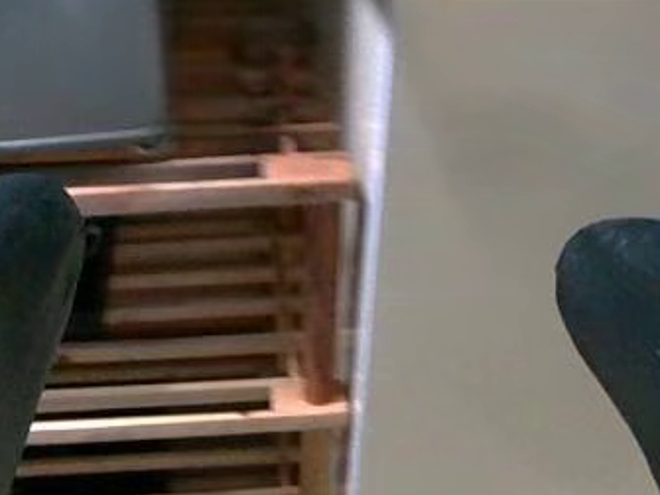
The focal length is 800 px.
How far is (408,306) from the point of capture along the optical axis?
475 millimetres

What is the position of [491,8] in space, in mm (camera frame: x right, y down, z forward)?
(75, -111, 367)

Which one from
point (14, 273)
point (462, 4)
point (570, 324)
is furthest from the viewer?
point (462, 4)

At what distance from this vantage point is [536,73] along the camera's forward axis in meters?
0.392

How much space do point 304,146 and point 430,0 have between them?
0.187 m

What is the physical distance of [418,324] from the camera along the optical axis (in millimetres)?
485

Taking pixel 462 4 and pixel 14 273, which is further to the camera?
pixel 462 4

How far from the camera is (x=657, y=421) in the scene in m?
0.089

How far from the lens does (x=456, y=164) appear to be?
418 mm

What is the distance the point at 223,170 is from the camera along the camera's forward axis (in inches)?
18.64

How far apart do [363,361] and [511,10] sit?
235 mm

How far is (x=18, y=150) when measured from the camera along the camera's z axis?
432 millimetres

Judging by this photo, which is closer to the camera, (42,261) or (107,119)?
(42,261)

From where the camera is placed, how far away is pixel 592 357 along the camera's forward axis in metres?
0.101

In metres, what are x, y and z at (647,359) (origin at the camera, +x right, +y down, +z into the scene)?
(0.033, 0.012, 0.089)

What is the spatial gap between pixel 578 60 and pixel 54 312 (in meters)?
0.348

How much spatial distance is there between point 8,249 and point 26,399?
18mm

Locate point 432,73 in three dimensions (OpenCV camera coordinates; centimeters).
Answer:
(4.9, -8.4, 38.4)

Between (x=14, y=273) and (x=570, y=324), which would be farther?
(x=570, y=324)

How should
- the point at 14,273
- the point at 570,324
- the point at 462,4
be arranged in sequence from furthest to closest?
the point at 462,4 > the point at 570,324 > the point at 14,273

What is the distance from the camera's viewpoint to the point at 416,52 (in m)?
0.375

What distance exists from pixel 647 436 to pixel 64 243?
0.069 meters

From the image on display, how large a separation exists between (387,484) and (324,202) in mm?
215
